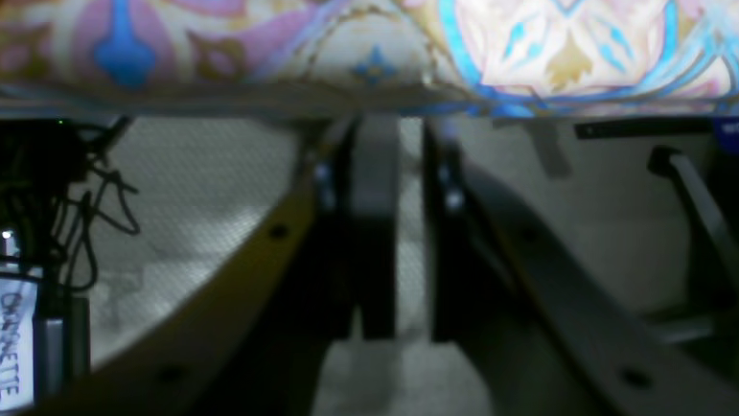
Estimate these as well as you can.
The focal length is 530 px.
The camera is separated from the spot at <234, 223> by 87.3 cm.
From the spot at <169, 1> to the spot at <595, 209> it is 104.5 cm.
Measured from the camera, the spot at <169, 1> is 12.5 cm away.
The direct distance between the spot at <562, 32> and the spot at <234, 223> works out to 77.5 cm.
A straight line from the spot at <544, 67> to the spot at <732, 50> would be 8.0 cm long.
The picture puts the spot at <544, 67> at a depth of 15.2 cm.
